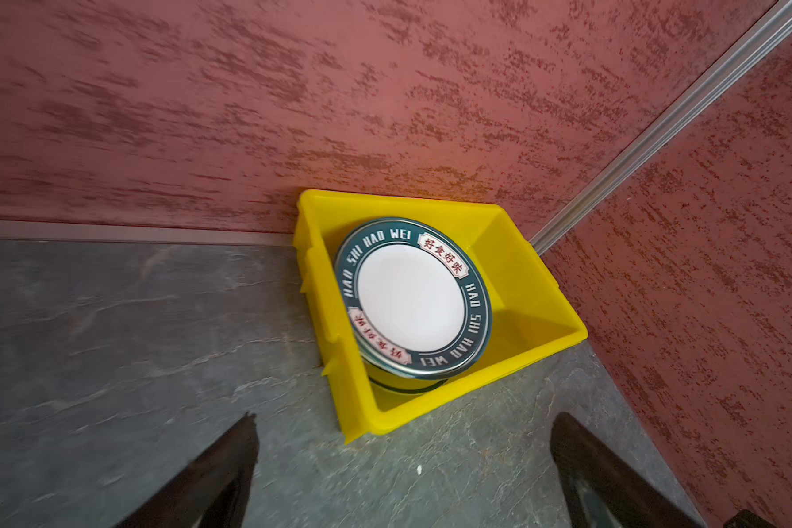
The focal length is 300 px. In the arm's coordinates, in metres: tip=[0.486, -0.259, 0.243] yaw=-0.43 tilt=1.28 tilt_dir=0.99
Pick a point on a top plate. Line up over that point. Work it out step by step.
Top plate: pixel (410, 292)
Spot straight below the gripper: (279, 515)
Gap right in the picture ≈ 0.087 m
Gap up in the picture ≈ 0.196 m
Picture right, in the arm's axes = (cos(yaw), sin(yaw)) = (cos(-0.43), sin(-0.43)) = (0.909, -0.417)
Picture up, in the arm's axes = (-sin(yaw), cos(yaw)) = (0.417, 0.909)
Move = gap right × picture right + gap up × picture up = 0.087 × (0.909, -0.417) + 0.196 × (0.417, 0.909) = (0.161, 0.142) m
Goal = tip + move = (0.486, -0.259) + (0.161, 0.142) = (0.647, -0.117) m
Length of the move = √(0.161² + 0.142²) = 0.215 m
Lined up already (within 0.02 m)? 0.215 ≥ 0.02, so no
